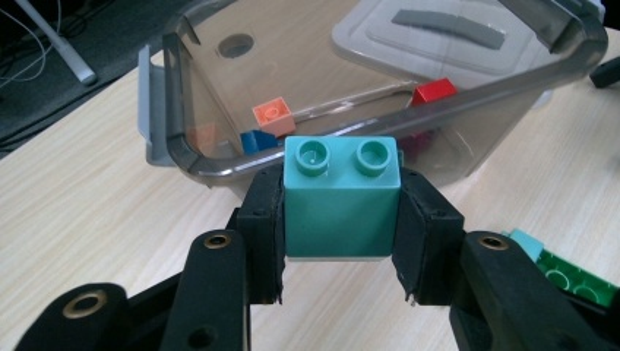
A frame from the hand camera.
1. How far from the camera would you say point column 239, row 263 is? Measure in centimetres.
6.3cm
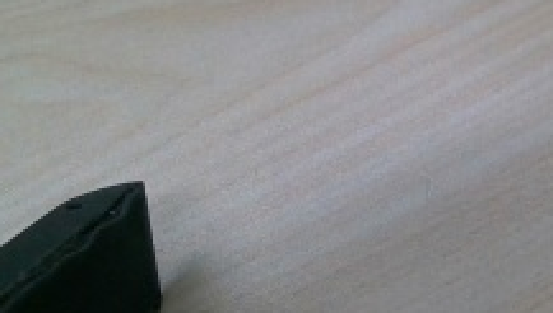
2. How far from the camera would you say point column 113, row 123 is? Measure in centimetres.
12.1cm
